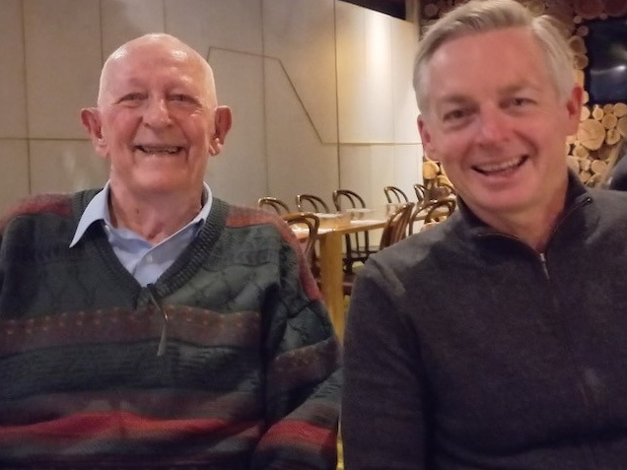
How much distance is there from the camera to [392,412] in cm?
117

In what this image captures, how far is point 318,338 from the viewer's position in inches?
55.8

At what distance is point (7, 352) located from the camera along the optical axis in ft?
4.44

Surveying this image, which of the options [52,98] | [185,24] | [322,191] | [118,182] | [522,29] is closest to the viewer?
[522,29]

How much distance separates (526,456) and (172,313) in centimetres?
61

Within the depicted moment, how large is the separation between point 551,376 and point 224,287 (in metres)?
0.56

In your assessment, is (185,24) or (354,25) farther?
(354,25)

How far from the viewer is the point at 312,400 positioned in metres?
1.36

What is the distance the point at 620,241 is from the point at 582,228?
6cm

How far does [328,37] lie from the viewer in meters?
7.25

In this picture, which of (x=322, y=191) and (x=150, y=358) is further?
(x=322, y=191)

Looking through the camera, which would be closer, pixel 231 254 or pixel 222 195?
pixel 231 254

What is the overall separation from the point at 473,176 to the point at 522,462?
1.40ft

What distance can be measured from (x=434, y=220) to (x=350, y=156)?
7.00ft

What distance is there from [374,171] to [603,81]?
2432 millimetres

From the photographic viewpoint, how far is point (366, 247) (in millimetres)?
5670

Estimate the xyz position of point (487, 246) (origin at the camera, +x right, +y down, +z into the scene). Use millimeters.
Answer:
(265, 18, 1227)

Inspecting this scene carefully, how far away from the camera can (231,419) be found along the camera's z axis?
1.33m

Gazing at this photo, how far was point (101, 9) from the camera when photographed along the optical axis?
16.8 ft

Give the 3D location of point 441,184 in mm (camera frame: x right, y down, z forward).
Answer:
(1283, -505, 8099)

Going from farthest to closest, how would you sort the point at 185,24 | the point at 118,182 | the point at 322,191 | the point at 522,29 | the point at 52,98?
the point at 322,191
the point at 185,24
the point at 52,98
the point at 118,182
the point at 522,29

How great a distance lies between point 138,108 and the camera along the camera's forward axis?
4.76 feet

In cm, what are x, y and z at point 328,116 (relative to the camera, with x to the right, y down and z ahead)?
(14, -106, 728)
